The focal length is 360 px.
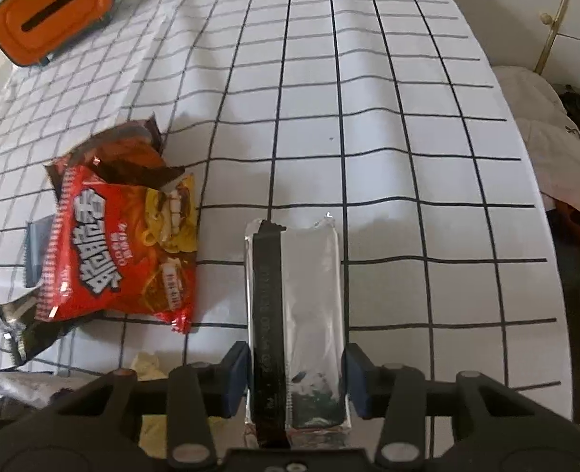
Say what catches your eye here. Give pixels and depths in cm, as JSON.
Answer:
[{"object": "silver packet", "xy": [298, 325], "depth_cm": 13.3}]

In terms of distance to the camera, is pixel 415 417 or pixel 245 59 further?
pixel 245 59

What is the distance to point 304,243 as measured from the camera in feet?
0.479

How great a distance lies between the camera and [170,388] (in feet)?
0.256

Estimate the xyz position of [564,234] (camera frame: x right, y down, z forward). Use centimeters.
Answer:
(45.7, -1.5, 46.1)

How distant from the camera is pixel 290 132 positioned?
0.812 ft

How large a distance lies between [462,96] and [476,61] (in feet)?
0.186

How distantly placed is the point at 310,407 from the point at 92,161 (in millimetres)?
195

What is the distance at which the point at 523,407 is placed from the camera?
0.062m

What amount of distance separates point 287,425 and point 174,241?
12.0cm

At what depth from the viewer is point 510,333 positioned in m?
0.165

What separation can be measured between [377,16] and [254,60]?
13.3 cm

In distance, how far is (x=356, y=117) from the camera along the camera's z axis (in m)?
0.243

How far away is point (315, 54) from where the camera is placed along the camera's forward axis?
0.930ft

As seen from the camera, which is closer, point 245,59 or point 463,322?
point 463,322

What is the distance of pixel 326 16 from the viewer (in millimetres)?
310

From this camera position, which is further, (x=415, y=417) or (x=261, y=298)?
(x=261, y=298)

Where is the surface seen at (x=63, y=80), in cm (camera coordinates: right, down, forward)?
(-29.3, -21.0, 36.1)
